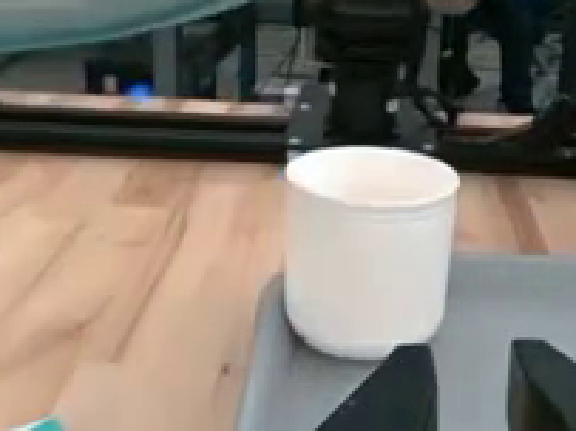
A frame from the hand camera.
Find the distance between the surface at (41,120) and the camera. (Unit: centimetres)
The camera is 81.4 cm from the surface at (41,120).
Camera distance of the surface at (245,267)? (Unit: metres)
Somewhere near 0.571 m.
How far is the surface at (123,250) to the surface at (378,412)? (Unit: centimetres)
52.3 cm or so.
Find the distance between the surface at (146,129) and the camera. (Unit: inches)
Roughly 31.5 in.
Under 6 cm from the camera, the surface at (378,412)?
No.
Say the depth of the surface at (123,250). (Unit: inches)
Around 23.4 in.
